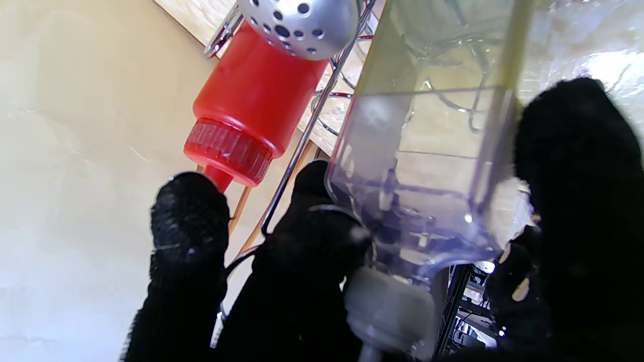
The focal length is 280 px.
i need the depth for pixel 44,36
Maybe 22.1 centimetres.
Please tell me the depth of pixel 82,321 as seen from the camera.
The depth is 26.8 centimetres.
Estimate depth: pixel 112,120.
Looks like 26.3 centimetres.
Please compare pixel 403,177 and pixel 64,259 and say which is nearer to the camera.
Pixel 403,177 is nearer the lens.
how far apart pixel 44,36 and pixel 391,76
The distance is about 28.8 centimetres.
